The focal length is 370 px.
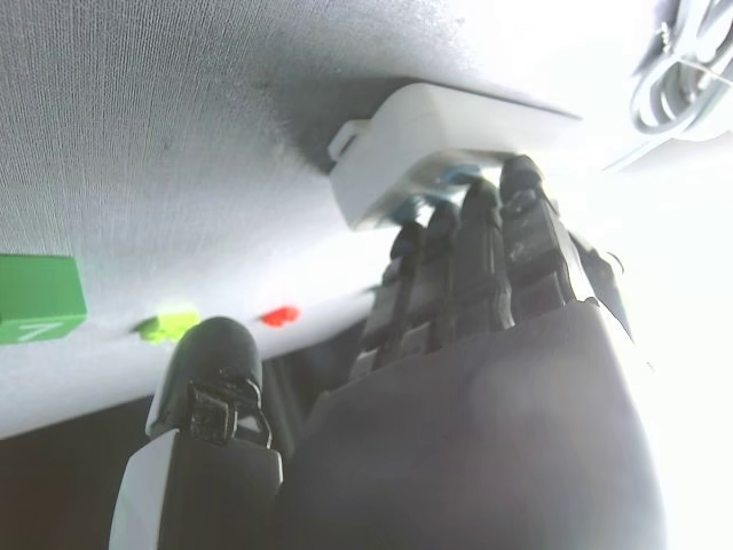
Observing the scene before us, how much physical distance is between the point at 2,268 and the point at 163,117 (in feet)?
0.29

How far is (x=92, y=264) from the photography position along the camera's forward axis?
16.2cm

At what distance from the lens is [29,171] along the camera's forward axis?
0.10m

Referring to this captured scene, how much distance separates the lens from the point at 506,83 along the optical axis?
153 mm

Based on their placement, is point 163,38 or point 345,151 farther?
point 345,151

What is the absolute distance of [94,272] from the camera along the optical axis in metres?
0.17

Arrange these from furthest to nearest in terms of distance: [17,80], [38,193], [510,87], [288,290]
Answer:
[288,290], [510,87], [38,193], [17,80]

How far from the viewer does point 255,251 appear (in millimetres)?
223

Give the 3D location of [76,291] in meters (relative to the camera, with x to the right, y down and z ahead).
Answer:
(-0.125, 0.002, 0.147)

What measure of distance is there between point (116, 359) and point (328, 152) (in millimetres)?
294

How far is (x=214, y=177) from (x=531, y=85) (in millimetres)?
138

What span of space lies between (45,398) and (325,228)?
35.2 centimetres

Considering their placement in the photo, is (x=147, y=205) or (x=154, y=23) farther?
(x=147, y=205)

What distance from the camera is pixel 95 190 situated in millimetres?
123

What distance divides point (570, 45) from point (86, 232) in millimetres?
202

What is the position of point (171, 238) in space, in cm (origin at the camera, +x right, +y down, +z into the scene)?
(-10.0, -2.1, 17.1)

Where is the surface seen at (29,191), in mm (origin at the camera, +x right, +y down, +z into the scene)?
(-110, -29, 111)

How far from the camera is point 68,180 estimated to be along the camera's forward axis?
11.4cm

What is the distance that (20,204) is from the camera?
0.11 meters

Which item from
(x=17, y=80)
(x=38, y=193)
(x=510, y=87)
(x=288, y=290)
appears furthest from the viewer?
(x=288, y=290)

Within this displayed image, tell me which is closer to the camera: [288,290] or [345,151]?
[345,151]

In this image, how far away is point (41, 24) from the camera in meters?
0.07
